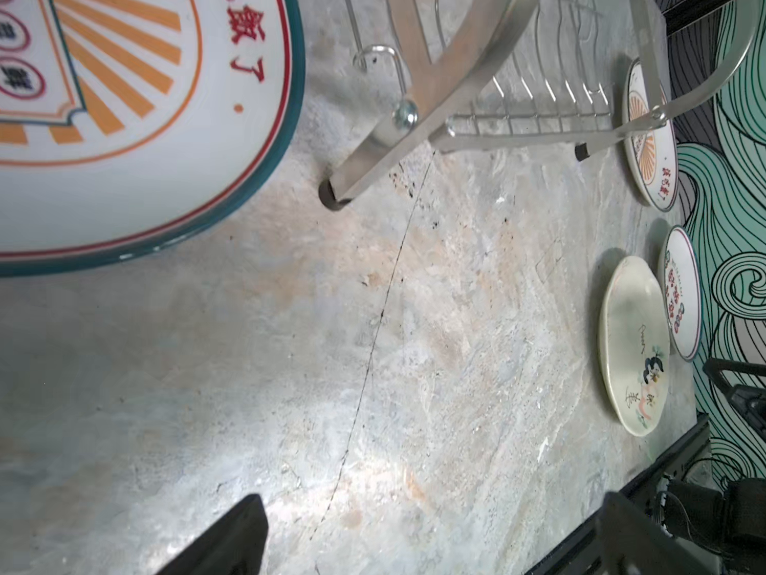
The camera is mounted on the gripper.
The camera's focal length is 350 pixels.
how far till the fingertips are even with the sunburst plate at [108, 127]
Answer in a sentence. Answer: In the gripper's forward direction, the gap from the tips to the sunburst plate at [108, 127] measures 3.2 in.
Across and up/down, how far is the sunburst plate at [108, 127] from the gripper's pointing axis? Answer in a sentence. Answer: The sideways and vertical offset from the gripper's axis to the sunburst plate at [108, 127] is 4.6 in left and 3.4 in up.
